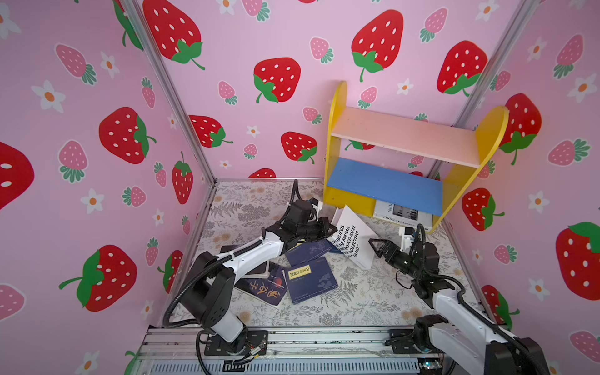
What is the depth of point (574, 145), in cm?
58.0
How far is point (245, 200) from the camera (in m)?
1.156
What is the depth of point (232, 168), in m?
1.221
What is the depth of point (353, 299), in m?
0.847
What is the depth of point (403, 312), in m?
0.820
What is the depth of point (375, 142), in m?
0.800
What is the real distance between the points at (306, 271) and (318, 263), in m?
0.064
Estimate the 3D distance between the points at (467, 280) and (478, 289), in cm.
8.0
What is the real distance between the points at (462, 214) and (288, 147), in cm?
85.3
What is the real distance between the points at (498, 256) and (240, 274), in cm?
89.2
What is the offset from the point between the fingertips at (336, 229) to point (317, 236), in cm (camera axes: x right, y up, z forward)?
-7.3, -1.5, -8.0
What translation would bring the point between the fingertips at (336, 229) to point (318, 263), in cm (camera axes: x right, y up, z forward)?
-6.1, -14.9, 9.2
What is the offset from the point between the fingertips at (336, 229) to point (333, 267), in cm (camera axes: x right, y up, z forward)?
0.1, -16.8, 9.2
